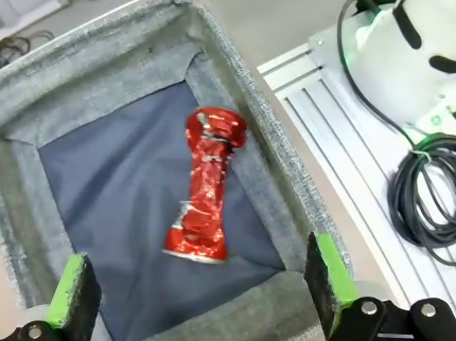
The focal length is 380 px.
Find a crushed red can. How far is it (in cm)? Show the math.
Location: (215, 130)
Endpoints: (194, 259), (221, 108)
Size in the image = √((221 - 194)² + (259 - 108)²) = 153 px
Physical size ≈ 12.7 cm
Depth = focal length × physical size / size in the image = 380 × 12.7 / 153 = 31.5 cm
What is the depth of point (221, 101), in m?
0.356
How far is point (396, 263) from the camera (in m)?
0.438
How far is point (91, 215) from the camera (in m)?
0.339
